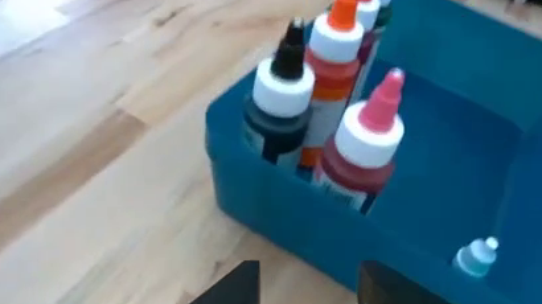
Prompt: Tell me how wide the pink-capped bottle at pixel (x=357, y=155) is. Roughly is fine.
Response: Around 0.03 m

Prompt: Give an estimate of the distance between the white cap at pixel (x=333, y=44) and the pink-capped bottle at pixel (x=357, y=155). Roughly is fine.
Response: Around 0.08 m

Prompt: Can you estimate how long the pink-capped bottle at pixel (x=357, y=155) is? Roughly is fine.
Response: Around 0.06 m

